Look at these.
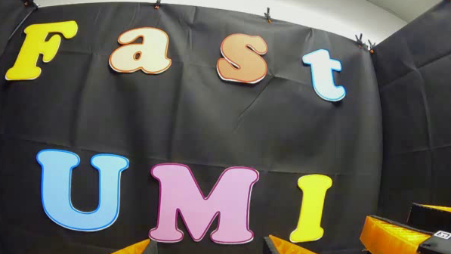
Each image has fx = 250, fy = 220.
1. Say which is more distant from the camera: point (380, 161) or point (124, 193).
point (380, 161)
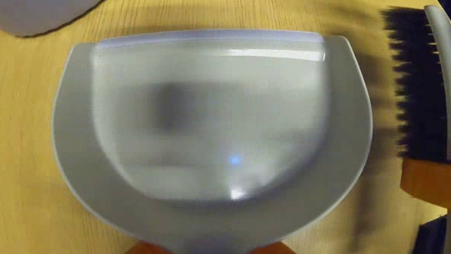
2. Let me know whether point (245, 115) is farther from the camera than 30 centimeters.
no
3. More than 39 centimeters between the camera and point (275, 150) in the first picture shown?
yes
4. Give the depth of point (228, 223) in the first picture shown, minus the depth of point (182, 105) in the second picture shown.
59.5 centimeters
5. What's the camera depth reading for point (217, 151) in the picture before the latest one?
approx. 80.2 centimeters
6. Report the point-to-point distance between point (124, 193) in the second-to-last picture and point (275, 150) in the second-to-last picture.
approx. 55.0 centimeters
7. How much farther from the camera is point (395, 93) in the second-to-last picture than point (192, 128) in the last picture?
78.9 centimeters
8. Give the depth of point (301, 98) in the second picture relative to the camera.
approx. 14.9 centimeters
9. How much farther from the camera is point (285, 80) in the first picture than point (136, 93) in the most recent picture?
81.3 centimeters
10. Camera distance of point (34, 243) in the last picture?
approx. 13.0 centimeters
